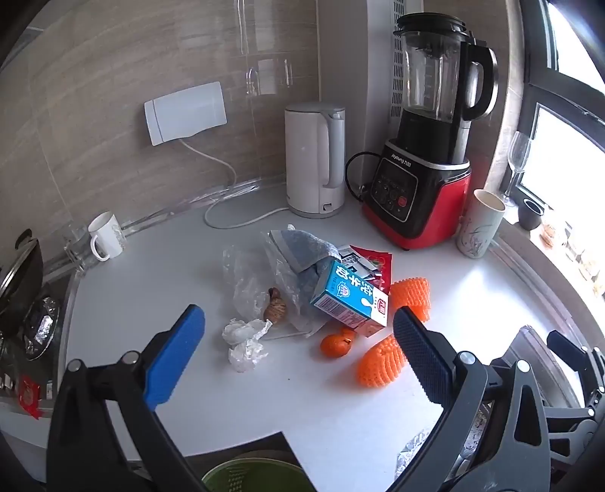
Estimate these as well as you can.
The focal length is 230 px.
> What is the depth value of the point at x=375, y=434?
~21.5 cm.
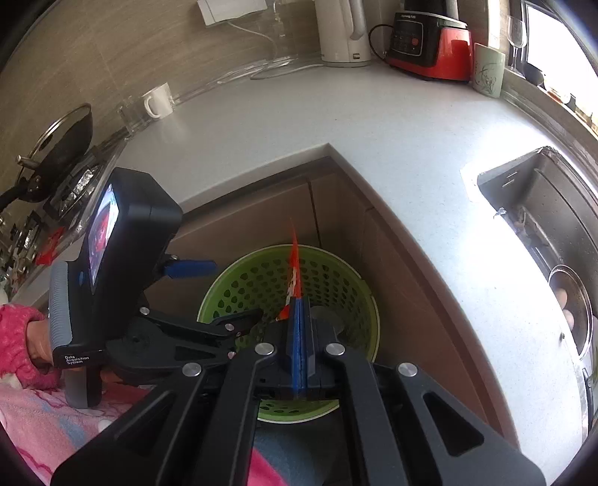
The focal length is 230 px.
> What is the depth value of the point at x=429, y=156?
~21.4 cm.
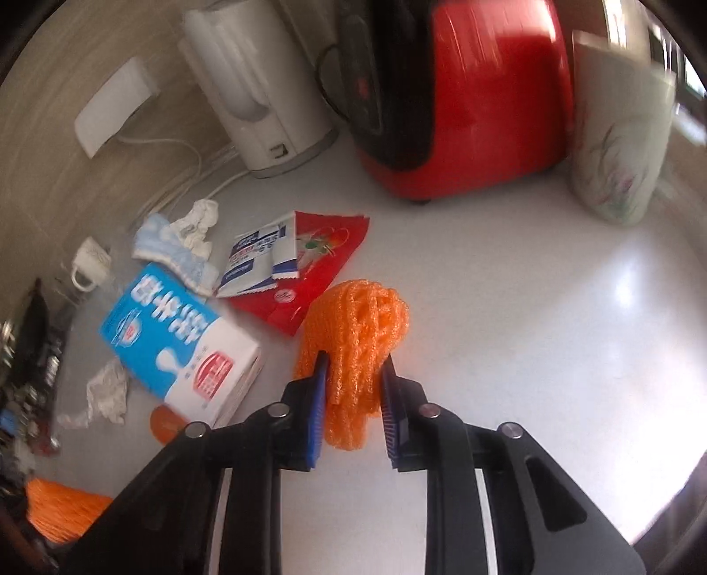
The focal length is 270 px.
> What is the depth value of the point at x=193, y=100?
~36.0 cm.
